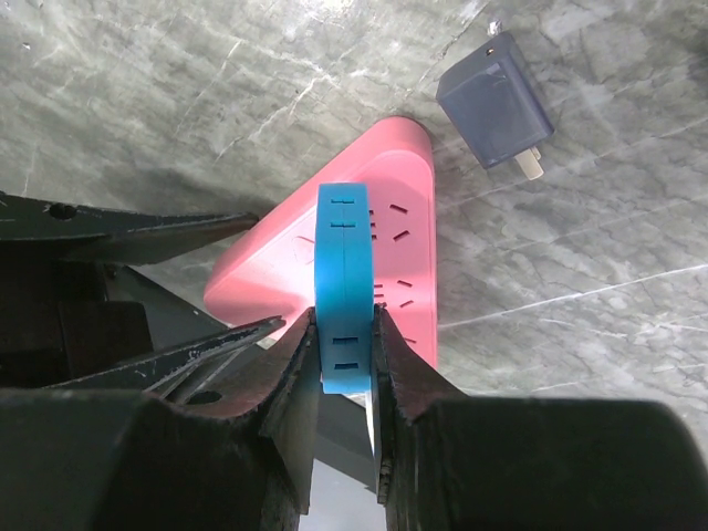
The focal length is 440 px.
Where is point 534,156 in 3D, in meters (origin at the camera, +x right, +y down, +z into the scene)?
(0.065, -0.040, 0.163)

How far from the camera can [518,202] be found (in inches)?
7.80

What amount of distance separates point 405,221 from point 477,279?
0.078m

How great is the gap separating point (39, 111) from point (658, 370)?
0.370 metres

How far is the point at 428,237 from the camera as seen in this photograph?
18.0 centimetres

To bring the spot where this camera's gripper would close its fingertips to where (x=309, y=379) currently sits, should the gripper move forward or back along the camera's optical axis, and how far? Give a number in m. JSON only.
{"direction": "back", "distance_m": 0.047}

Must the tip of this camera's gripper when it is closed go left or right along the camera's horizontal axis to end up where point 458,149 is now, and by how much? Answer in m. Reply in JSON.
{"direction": "right", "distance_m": 0.047}

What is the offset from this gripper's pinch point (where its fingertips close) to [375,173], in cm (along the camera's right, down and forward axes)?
(1.0, -5.3, 1.5)

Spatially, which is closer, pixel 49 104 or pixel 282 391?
pixel 282 391

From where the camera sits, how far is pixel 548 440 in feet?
0.104

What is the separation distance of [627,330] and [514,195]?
0.354 ft

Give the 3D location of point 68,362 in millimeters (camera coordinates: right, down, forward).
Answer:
(-124, 42, 181)

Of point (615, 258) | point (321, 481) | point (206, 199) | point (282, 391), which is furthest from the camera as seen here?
point (321, 481)

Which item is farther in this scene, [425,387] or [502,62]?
[502,62]

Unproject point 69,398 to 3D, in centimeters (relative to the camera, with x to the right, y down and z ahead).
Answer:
(-2.3, 1.1, 3.4)

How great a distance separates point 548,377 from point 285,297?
0.581ft

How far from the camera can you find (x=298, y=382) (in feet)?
0.288

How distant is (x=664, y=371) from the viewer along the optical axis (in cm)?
24.9

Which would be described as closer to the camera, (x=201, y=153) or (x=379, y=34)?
(x=379, y=34)

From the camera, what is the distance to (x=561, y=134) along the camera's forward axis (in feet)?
0.569

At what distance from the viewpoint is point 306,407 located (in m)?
0.099

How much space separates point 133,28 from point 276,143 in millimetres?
75

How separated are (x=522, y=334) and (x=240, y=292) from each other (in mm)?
162

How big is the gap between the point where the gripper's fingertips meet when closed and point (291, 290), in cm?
6.6

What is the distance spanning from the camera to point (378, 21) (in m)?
0.161

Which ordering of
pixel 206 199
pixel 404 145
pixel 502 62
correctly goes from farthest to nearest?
pixel 206 199, pixel 404 145, pixel 502 62

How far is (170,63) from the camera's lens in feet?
0.627
